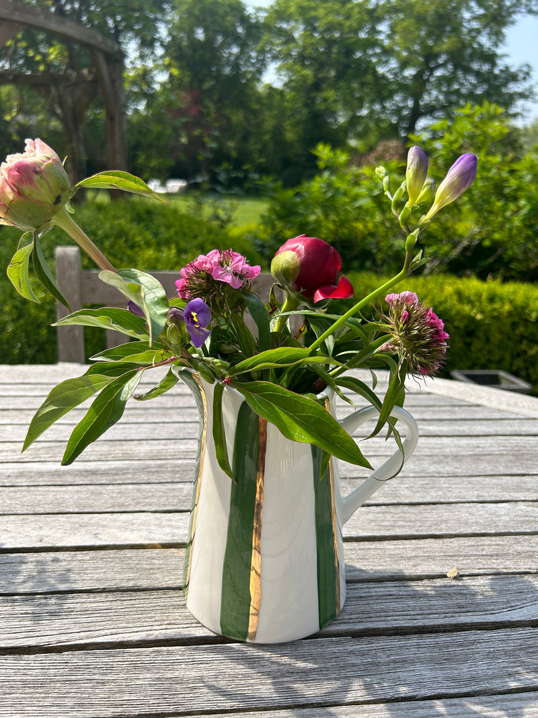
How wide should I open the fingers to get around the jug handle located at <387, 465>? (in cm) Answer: 6
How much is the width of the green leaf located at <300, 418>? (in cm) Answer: 3
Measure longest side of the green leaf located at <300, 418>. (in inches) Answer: 4
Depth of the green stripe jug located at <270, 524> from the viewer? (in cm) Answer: 63
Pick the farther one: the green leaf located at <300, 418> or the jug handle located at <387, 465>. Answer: jug handle
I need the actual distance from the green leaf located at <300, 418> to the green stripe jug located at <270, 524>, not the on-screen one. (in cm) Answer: 10
